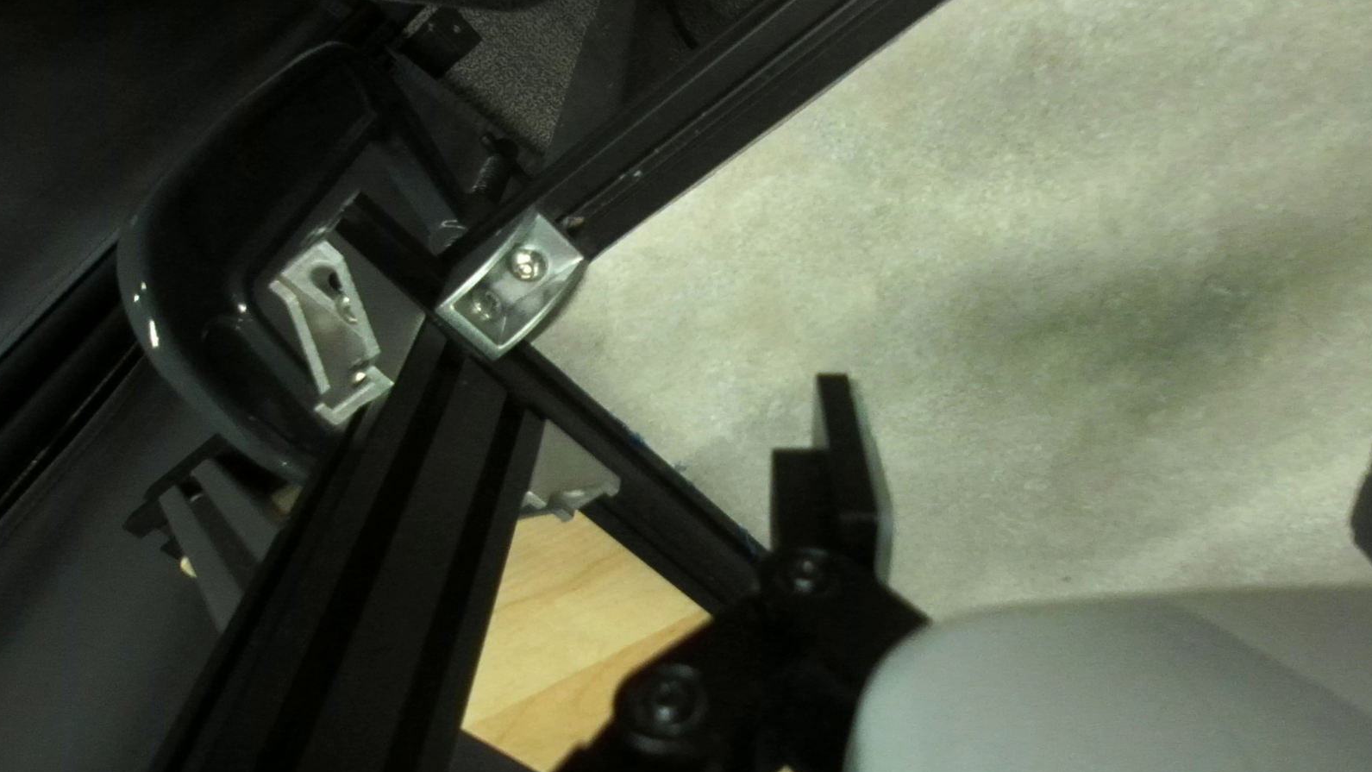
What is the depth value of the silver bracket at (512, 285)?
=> 8.9 inches
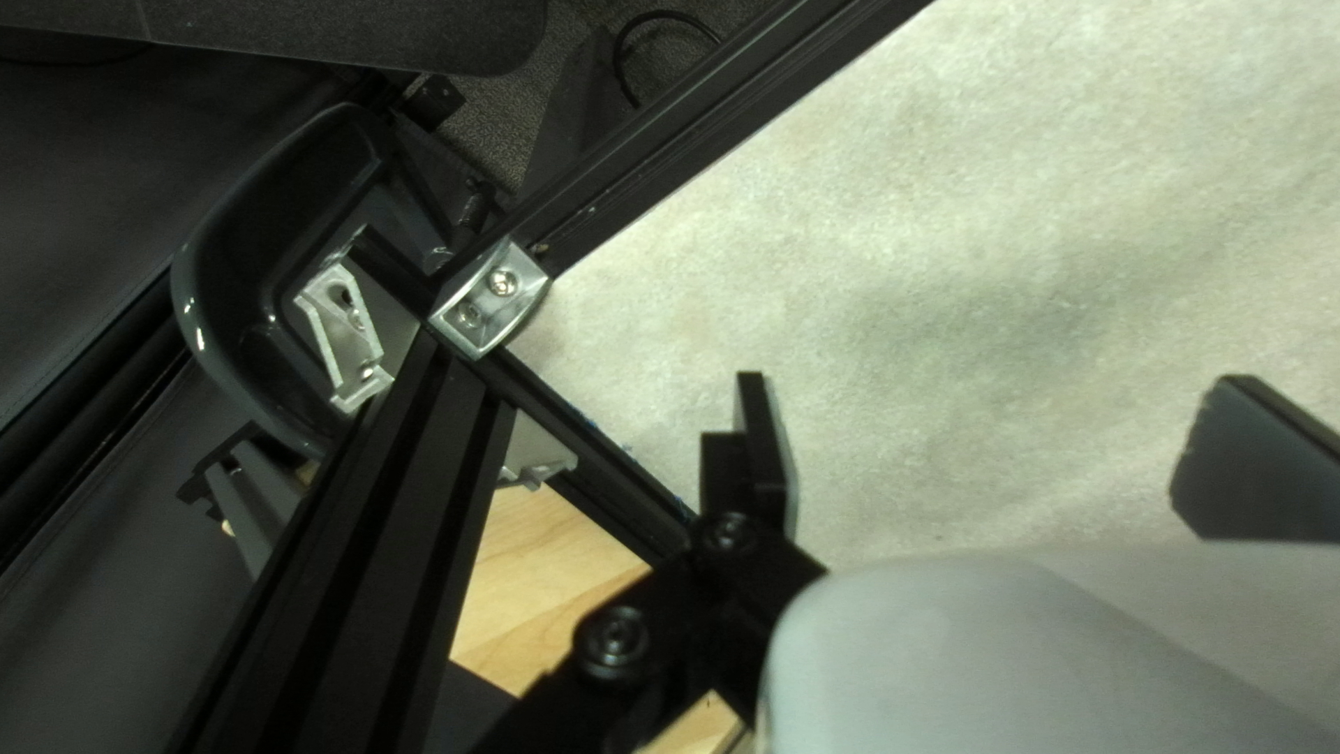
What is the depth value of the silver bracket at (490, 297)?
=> 8.9 inches
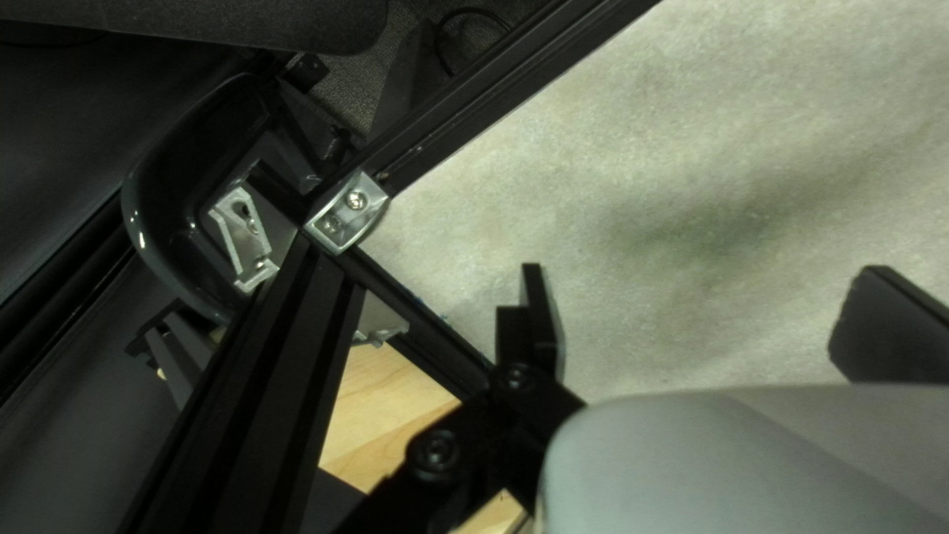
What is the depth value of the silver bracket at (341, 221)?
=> 8.9 inches
